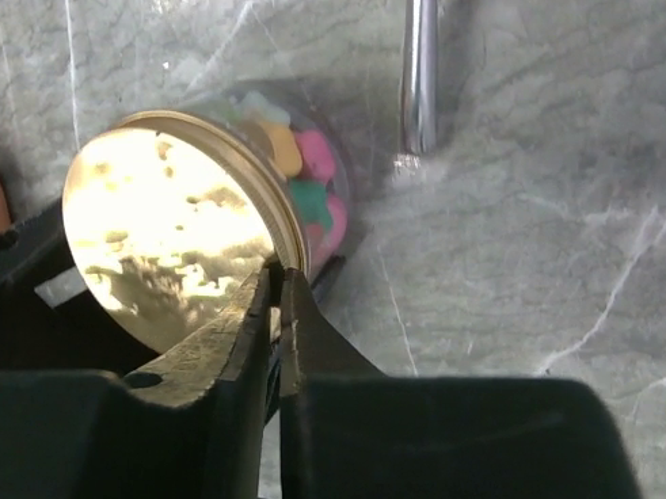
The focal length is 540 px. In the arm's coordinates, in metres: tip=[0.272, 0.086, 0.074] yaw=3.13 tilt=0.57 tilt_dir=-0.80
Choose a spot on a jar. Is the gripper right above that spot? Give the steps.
Jar: at (183, 198)
Spot straight below the gripper: (332, 218)
Gap right in the picture ~ -0.029 m
Gap up in the picture ~ 0.020 m
Picture right, in the arm's axes = (cos(yaw), sin(yaw)) = (cos(3.13), sin(3.13)) = (-1.000, 0.012)
Picture up, in the arm's axes = (-sin(yaw), cos(yaw)) = (-0.012, -1.000)
Move = gap right * picture right + gap up * picture up = -0.029 * (-1.000, 0.012) + 0.020 * (-0.012, -1.000) = (0.029, -0.020) m
Target = tip + move = (0.272, 0.086) + (0.029, -0.020) = (0.301, 0.066) m
Length of the move = sqrt(0.029**2 + (-0.020)**2) = 0.035 m
Lined up (within 0.02 m)? 0.035 >= 0.02, so no
